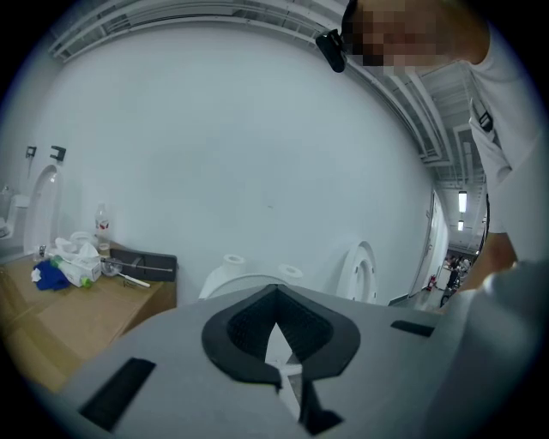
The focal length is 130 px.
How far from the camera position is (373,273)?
0.761m

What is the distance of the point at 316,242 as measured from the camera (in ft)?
2.433

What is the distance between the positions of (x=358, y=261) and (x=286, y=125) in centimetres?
91.9

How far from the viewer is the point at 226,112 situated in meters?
0.535

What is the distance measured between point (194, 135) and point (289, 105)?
0.567 metres

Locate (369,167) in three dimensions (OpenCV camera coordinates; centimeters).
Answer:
(72.8, -40.4, 83.6)

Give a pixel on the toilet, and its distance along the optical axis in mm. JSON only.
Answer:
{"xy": [233, 281], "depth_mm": 345}

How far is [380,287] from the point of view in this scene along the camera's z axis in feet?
3.406

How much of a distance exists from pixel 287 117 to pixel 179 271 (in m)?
1.023

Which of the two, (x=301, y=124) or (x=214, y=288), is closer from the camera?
(x=214, y=288)

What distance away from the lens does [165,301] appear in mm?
402

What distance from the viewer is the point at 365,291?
736mm

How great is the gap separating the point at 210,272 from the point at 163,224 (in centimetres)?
33.2

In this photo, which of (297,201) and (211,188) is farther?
(297,201)

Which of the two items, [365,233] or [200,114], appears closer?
[200,114]

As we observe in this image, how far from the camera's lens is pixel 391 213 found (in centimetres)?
96.9

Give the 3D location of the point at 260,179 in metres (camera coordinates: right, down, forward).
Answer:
(-0.074, -0.197, 0.620)

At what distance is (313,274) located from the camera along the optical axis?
759 mm
